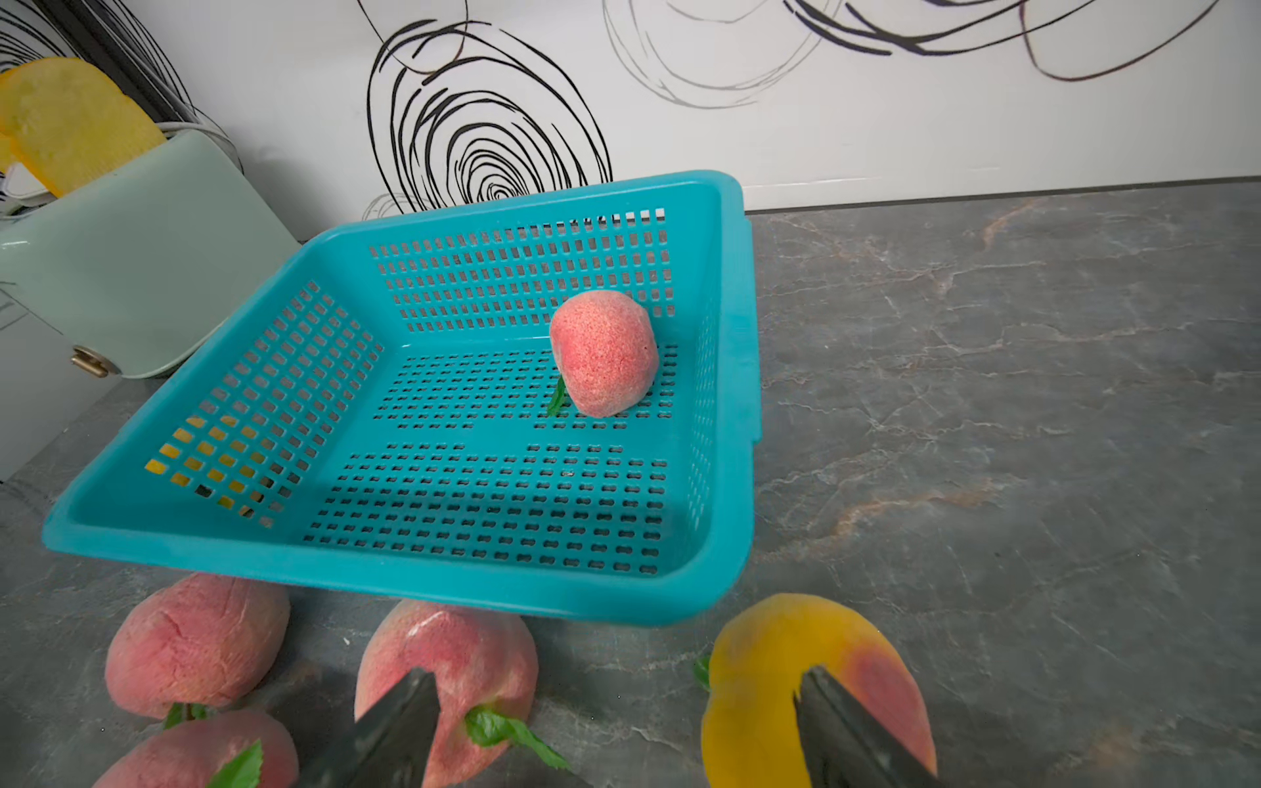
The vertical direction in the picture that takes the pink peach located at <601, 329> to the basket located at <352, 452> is down.
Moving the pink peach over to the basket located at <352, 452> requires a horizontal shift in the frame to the left.
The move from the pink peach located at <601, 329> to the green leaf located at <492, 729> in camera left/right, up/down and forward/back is 42 mm to the left, 165 mm down and 86 mm back.
